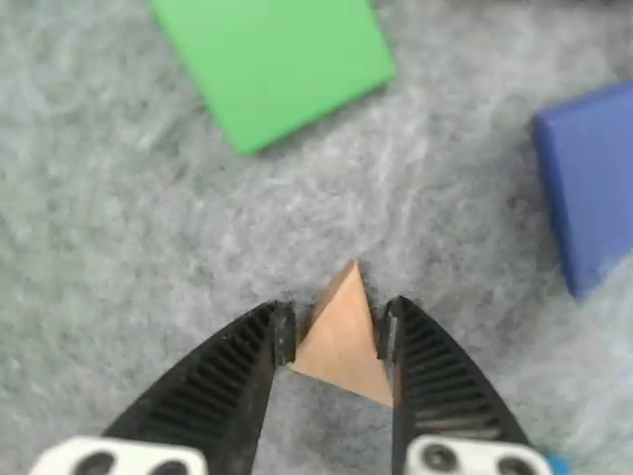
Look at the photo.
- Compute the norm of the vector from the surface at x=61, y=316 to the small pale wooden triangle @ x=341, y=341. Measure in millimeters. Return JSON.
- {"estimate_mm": 77}
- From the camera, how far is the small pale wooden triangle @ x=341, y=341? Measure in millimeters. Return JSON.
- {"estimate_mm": 115}
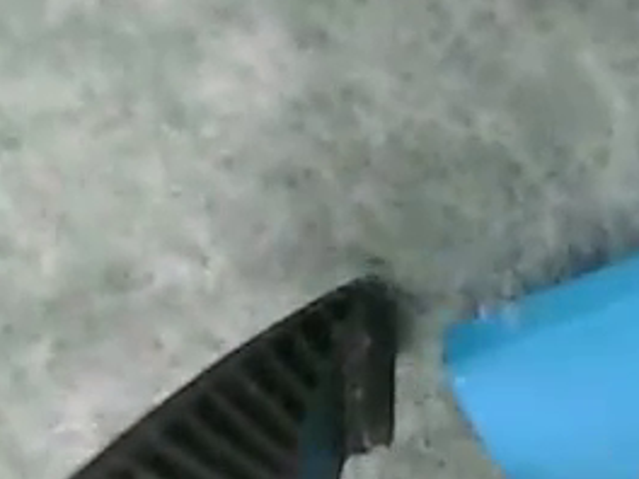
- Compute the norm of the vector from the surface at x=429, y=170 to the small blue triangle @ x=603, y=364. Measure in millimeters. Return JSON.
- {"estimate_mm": 26}
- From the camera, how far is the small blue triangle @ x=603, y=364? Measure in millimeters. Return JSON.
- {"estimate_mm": 110}
